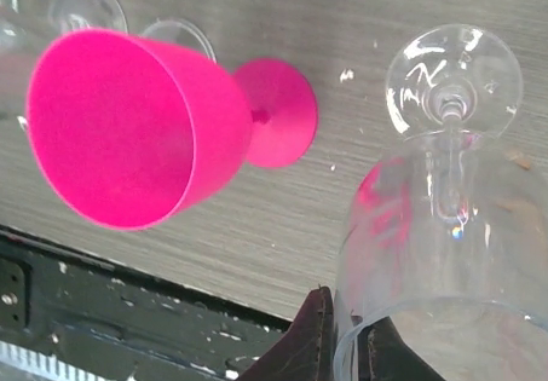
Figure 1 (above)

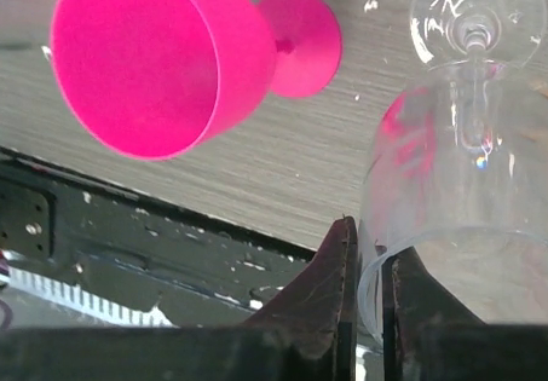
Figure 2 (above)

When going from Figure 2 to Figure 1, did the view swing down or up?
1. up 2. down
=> 1. up
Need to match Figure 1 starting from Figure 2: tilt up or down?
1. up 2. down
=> 1. up
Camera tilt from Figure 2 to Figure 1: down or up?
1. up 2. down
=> 1. up
